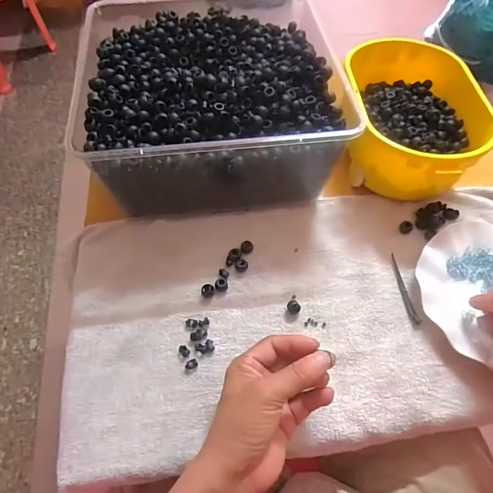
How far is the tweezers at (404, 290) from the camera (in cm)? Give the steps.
Edges: (390, 254), (419, 324)
Physical size across the view: about 8.9 cm
Size in the image = sqrt((419 - 390)^2 + (324 - 254)^2) = 76 px
Focal length: about 380 px
Depth = focal length * physical size / size in the image = 380 * 8.9 / 76 = 44.5 cm
